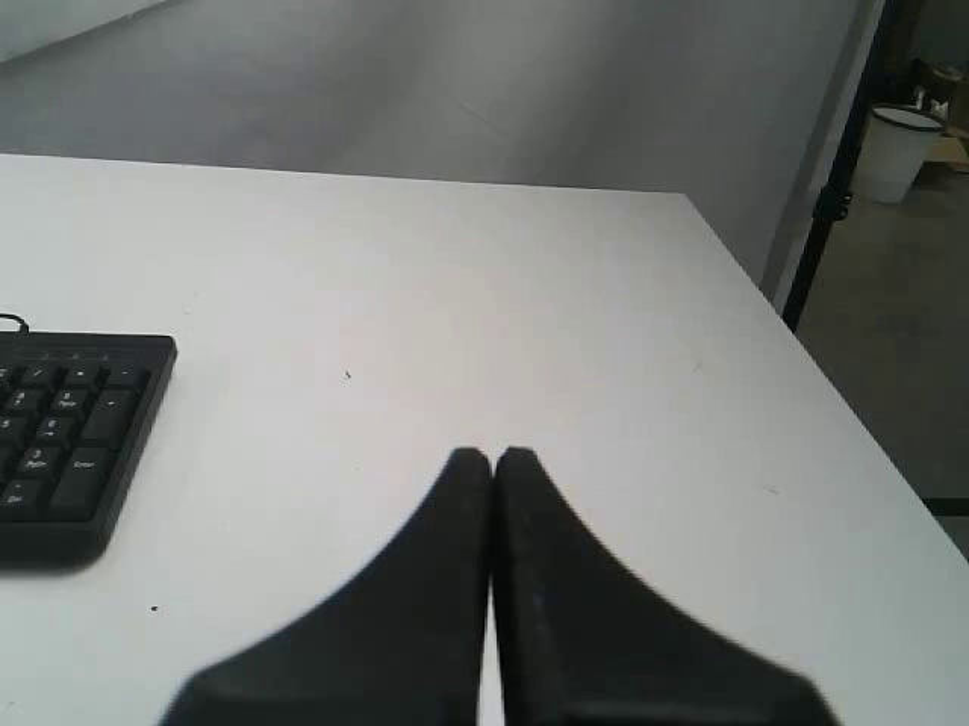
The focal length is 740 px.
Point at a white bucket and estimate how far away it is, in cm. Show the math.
Position in the image: (907, 142)
Opposite edges: (884, 203), (909, 108)
Size in the image = √((909 − 884)² + (203 − 108)²) = 98 px
Actual size ≈ 32.2 cm
Distance from the camera = focal length × actual size ÷ size in the image = 740 × 32.2 ÷ 98 = 243.1 cm
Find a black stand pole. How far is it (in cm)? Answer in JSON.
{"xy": [835, 165], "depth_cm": 78.9}
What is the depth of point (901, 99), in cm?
280.7
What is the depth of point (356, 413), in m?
0.38
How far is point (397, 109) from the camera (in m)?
0.81
